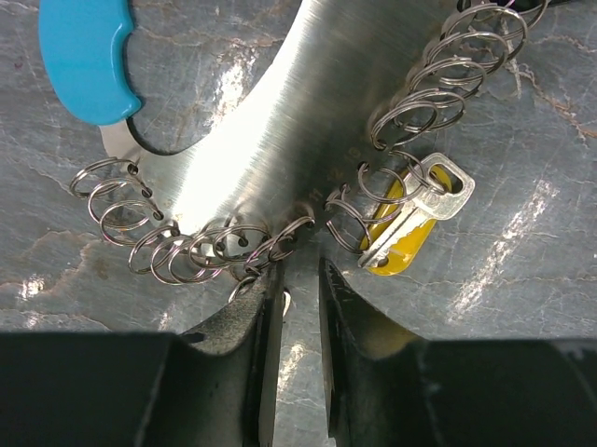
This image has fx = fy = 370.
point <558, 137> depth: 12.8 centimetres.
estimated 3D distance, point <40, 145> to point <146, 106>: 4.4 centimetres.
pixel of the light-blue grip: <85, 56>
